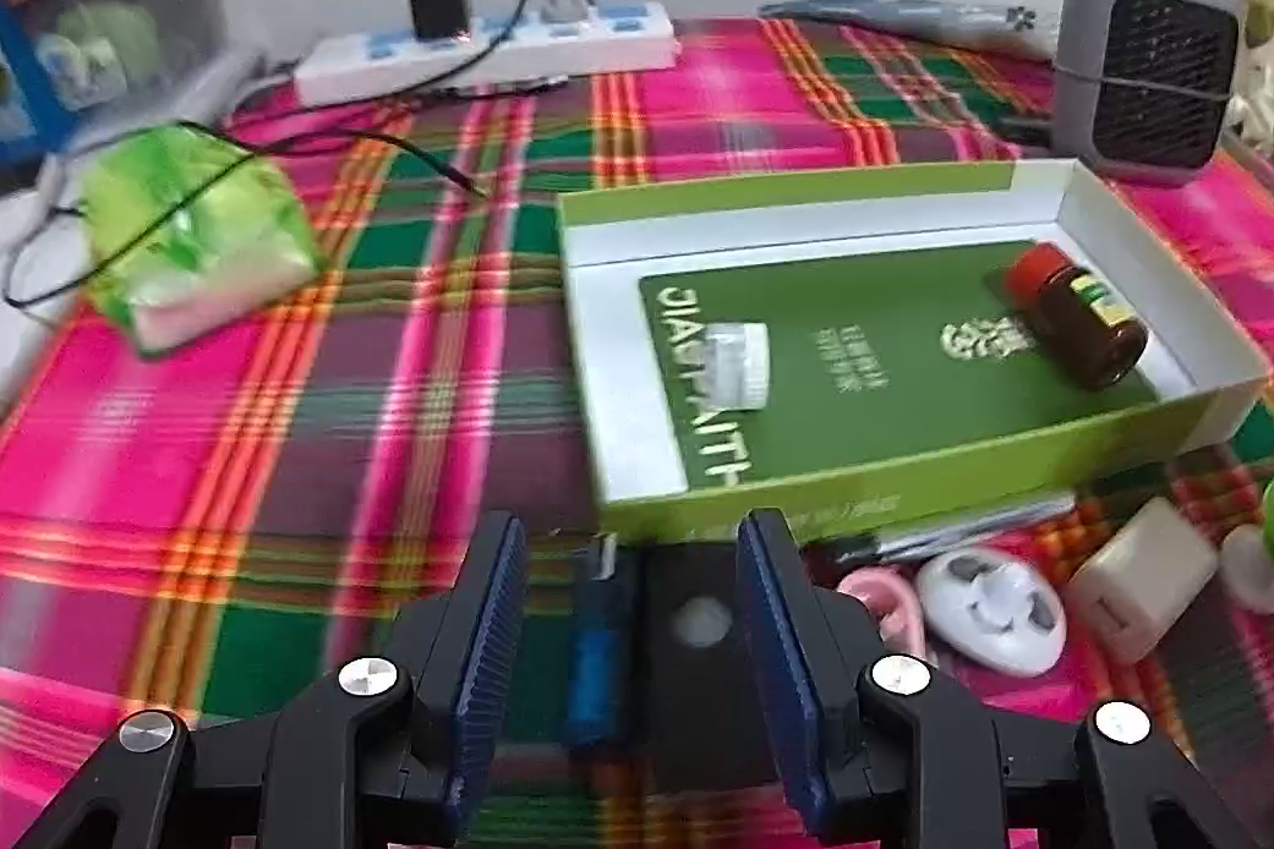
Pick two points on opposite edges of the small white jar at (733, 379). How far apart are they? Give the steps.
Physical size ≈ 2.7 cm
Endpoints: (733, 323), (733, 411)
Size in the image = 411 − 323 = 88 px
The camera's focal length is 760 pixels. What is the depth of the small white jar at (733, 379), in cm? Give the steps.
Depth = focal length × physical size / size in the image = 760 × 2.7 / 88 = 23.3 cm
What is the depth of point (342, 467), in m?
0.232
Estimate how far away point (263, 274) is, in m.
0.283
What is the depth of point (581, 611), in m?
0.171
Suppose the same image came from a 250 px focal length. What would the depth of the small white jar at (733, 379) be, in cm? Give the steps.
Depth = focal length × physical size / size in the image = 250 × 2.7 / 88 = 7.7 cm
